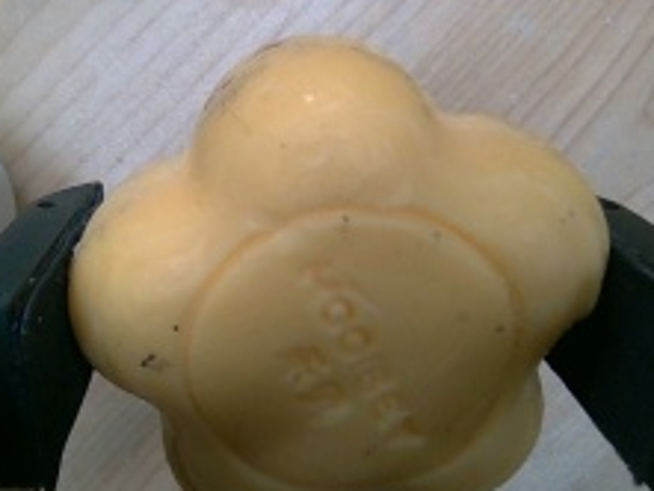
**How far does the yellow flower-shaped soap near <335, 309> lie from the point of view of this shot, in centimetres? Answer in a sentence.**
Measured from the camera, the yellow flower-shaped soap near <335, 309> is 6.7 cm away.

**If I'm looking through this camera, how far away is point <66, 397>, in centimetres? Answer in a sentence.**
Relative to the camera, point <66, 397> sits at a depth of 7.7 cm.

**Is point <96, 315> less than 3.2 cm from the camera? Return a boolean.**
False

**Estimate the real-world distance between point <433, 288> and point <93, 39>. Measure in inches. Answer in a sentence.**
Measured point to point, point <433, 288> and point <93, 39> are 4.1 in apart.

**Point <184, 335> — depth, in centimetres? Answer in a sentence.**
The camera is separated from point <184, 335> by 6.7 cm.

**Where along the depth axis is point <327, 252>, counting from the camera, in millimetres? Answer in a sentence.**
Along the camera's viewing axis, point <327, 252> is 65 mm out.

